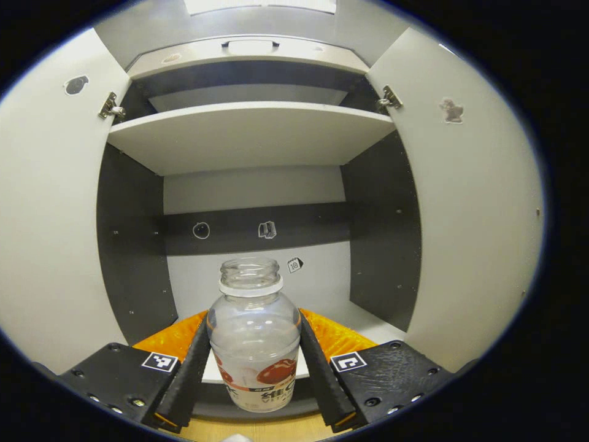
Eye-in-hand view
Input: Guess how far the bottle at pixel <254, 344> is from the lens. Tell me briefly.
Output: Roughly 3.4in.
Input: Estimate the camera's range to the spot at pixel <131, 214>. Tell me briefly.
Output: 9.9in from the camera.
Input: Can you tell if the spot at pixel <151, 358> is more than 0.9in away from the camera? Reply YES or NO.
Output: YES.
